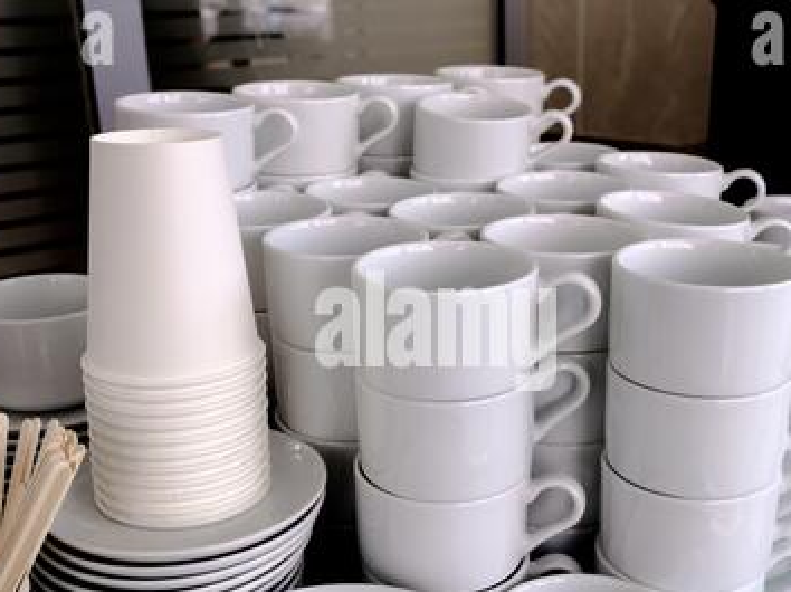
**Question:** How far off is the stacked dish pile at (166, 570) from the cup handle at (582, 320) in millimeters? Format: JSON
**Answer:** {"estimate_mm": 238}

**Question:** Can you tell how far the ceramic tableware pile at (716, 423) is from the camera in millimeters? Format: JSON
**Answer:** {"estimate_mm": 741}

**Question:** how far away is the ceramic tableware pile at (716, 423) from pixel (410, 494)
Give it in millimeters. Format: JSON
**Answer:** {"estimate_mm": 152}

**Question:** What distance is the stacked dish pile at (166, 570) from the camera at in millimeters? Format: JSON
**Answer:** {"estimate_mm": 722}

